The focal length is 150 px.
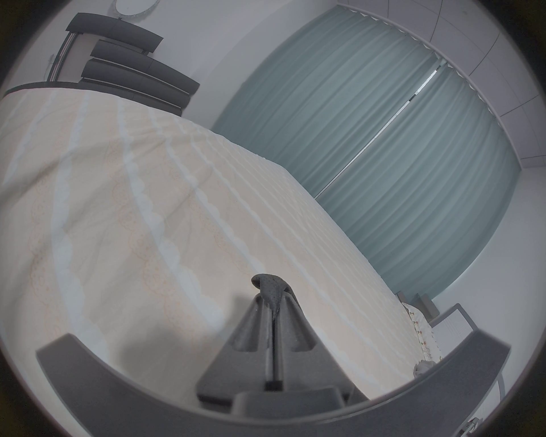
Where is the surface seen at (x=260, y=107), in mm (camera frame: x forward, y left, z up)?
(1415, 135, 1257)

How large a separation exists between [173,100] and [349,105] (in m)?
1.732

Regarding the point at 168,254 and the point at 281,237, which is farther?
the point at 281,237

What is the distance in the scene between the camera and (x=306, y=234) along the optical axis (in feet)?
1.203

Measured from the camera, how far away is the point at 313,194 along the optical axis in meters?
1.340

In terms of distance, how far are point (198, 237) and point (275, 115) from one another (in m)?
1.664

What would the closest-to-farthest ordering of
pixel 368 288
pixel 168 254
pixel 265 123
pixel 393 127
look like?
pixel 168 254 < pixel 368 288 < pixel 393 127 < pixel 265 123

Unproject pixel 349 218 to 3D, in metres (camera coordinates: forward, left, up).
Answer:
(1.244, -0.697, 0.004)

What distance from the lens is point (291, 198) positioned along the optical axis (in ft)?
1.775

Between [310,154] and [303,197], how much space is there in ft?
2.553

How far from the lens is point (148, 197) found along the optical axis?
0.391 ft

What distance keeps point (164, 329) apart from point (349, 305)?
0.313m

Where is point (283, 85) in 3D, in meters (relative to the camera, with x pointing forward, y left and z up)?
(1.250, -0.128, 1.437)

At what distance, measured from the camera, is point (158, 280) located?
0.274ft

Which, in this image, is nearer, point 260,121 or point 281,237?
point 281,237

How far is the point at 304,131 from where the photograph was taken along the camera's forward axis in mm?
1290

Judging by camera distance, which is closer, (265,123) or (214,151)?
(214,151)

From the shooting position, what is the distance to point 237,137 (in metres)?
1.589

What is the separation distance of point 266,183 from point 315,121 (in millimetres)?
1216

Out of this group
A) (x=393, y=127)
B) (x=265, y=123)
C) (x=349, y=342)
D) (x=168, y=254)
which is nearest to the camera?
(x=168, y=254)

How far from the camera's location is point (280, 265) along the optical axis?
20.0 cm

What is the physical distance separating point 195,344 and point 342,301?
268 millimetres

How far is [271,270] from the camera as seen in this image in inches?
7.03
